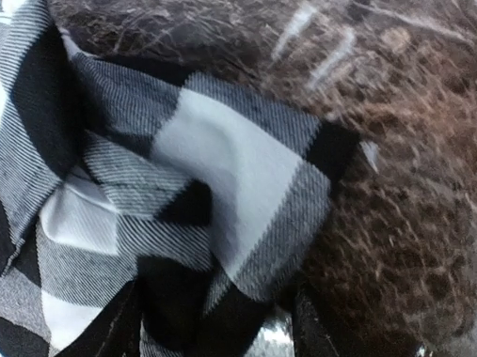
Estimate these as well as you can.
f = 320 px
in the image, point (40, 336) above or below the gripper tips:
below
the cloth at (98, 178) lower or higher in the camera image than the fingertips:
higher
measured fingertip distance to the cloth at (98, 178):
2 in
